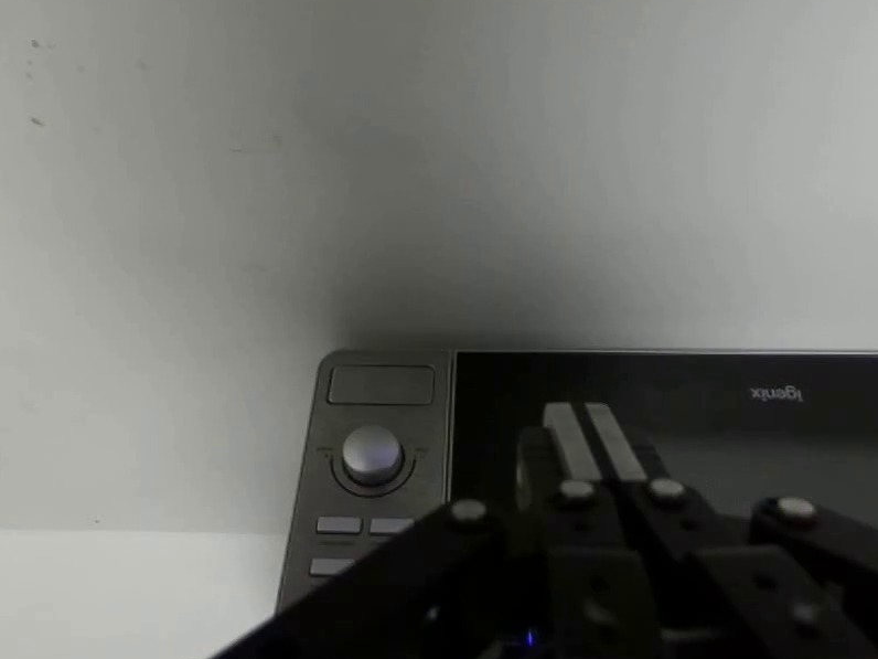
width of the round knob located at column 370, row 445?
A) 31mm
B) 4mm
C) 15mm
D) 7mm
A)
